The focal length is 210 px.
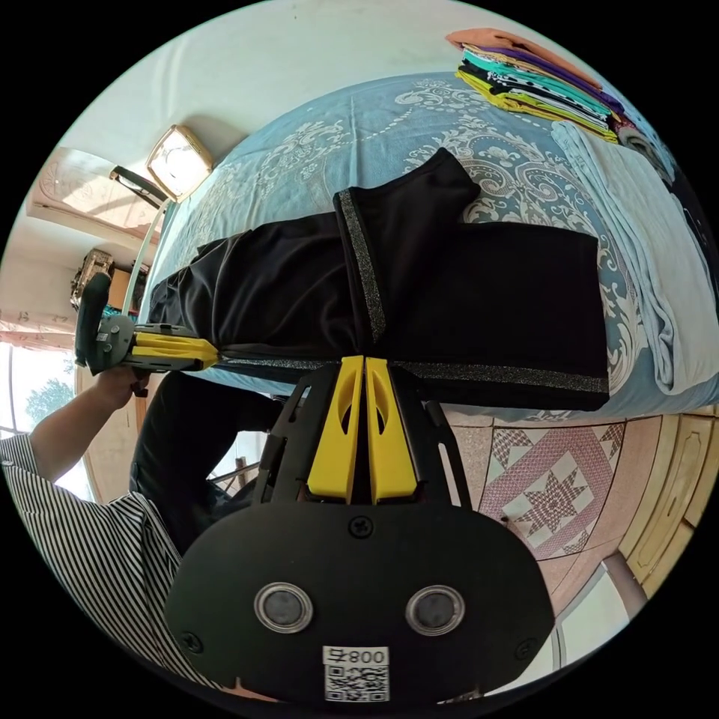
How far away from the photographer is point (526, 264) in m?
0.18

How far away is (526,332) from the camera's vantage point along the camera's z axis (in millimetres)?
179

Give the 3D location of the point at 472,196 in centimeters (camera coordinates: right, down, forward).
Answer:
(15.2, -23.3, 20.7)

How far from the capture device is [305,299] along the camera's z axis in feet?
0.90

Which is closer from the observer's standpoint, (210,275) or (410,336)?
(410,336)

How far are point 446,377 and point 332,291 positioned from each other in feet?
0.58

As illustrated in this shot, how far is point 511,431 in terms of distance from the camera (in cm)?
72.2

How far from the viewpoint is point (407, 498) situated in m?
0.06

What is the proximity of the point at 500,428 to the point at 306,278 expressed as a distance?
88.3cm

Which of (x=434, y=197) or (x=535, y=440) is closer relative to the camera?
(x=434, y=197)

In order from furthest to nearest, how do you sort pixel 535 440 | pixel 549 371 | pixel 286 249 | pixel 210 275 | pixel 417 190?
pixel 535 440
pixel 210 275
pixel 286 249
pixel 417 190
pixel 549 371

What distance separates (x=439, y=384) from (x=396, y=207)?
0.23 metres

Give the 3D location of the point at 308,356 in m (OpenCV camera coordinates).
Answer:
(-0.067, -0.013, 0.261)

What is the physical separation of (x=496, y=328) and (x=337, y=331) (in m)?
0.18

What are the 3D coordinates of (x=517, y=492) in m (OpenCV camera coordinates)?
(0.700, 0.565, 0.693)

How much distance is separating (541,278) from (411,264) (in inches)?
6.02

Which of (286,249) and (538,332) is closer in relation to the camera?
(538,332)

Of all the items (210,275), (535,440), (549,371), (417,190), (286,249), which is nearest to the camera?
(549,371)

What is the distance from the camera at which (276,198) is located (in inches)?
14.48

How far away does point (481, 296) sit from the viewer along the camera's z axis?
0.650 feet

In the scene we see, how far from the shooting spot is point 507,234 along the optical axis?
7.23 inches

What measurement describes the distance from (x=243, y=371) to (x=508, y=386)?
37.7 cm

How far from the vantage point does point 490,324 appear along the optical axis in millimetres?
195
